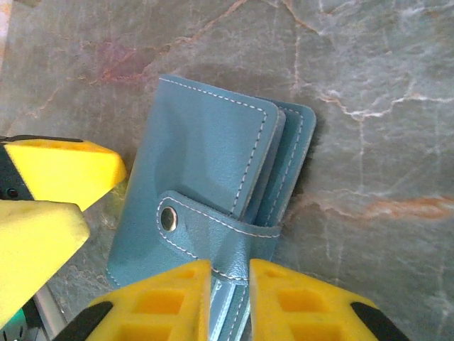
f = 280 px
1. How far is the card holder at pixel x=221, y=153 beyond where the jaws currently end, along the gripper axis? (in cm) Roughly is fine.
2 cm.
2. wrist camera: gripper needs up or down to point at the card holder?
Up.
